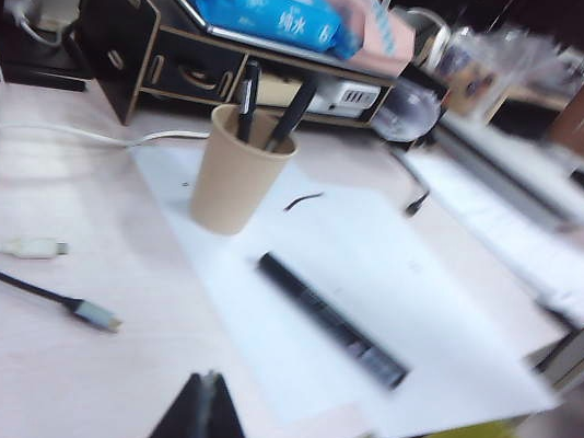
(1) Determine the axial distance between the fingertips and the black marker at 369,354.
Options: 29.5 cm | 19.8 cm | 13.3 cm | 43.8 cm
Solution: 19.8 cm
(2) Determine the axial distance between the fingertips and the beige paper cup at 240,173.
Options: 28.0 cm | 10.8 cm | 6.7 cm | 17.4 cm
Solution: 28.0 cm
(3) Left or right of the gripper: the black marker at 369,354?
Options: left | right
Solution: right
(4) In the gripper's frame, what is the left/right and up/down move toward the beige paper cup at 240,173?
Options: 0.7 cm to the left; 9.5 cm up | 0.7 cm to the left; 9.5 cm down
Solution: 0.7 cm to the left; 9.5 cm down
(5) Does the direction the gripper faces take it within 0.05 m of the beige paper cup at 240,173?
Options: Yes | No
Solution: No
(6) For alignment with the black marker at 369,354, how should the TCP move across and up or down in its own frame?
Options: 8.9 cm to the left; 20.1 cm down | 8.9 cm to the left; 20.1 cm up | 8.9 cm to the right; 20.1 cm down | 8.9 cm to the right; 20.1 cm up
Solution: 8.9 cm to the right; 20.1 cm down
